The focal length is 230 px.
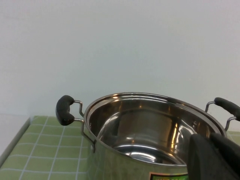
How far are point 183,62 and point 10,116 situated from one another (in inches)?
18.36

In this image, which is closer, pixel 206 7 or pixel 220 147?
pixel 220 147

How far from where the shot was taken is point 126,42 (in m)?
0.541

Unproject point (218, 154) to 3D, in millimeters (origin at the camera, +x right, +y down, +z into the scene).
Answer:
(39, 24, 89)

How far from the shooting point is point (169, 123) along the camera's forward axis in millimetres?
479

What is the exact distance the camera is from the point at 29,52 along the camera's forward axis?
544 millimetres

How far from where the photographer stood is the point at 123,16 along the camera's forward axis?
20.29 inches

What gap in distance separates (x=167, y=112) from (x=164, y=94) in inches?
5.03

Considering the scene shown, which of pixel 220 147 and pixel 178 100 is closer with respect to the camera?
pixel 220 147

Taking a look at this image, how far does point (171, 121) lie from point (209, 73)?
0.192 m

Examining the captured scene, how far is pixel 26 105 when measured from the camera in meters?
0.601

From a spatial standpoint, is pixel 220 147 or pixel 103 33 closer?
pixel 220 147

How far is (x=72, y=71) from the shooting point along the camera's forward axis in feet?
1.858

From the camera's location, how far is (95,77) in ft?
1.888

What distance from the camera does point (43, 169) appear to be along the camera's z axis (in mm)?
432

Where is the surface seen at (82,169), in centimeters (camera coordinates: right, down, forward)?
(-7.0, 14.9, 44.3)

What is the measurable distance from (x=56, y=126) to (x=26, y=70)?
0.157 m
